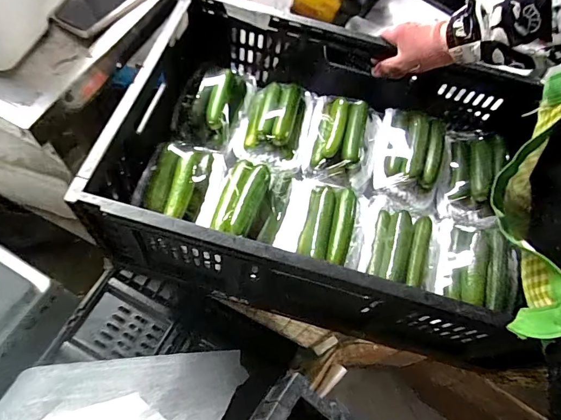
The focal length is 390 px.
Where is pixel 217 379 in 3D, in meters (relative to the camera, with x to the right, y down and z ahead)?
(-0.113, 0.305, 0.683)

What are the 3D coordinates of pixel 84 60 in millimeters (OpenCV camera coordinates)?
(-256, -194, 498)

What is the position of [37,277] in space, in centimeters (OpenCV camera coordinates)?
(-53.4, 14.7, 82.3)

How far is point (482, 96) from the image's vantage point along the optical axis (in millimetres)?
626

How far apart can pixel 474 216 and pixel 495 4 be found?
11.88 inches

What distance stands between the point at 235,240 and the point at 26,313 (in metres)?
0.66

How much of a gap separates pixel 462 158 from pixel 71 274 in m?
1.14

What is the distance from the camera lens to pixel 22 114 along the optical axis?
1.497ft

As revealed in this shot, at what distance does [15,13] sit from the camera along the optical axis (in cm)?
48.0

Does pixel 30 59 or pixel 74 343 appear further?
pixel 74 343

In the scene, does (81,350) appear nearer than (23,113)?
No

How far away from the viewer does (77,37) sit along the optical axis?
53.4 centimetres

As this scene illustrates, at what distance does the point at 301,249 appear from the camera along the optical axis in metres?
0.52

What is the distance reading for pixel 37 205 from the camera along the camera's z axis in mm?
967

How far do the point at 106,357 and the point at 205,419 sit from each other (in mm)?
209

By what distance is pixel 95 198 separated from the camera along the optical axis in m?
0.42

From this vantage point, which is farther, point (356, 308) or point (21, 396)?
point (21, 396)

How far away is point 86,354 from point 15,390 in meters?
0.12

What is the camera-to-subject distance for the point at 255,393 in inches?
26.84

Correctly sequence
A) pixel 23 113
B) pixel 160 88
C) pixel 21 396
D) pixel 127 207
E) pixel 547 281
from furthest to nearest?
1. pixel 21 396
2. pixel 160 88
3. pixel 23 113
4. pixel 127 207
5. pixel 547 281

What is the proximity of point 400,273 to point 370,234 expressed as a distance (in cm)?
7.3

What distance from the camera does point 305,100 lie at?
0.68m

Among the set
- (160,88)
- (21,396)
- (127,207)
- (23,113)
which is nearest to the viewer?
(127,207)
